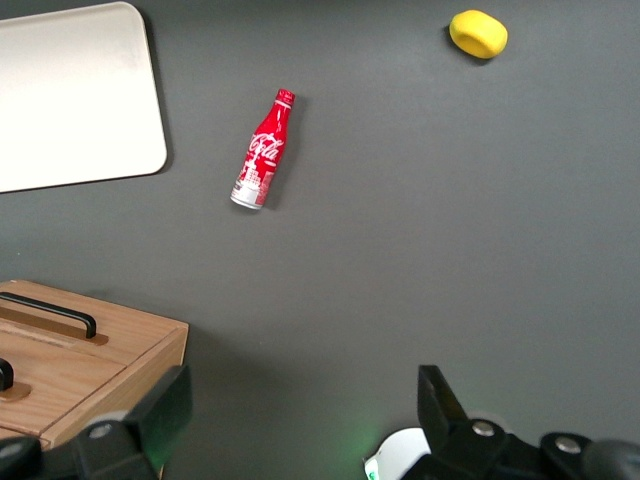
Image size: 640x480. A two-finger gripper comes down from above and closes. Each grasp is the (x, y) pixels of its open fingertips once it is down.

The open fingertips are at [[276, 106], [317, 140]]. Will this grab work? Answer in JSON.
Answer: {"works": false, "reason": "finger_hits_object"}

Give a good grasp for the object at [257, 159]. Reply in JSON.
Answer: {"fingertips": [[247, 141], [289, 158]]}

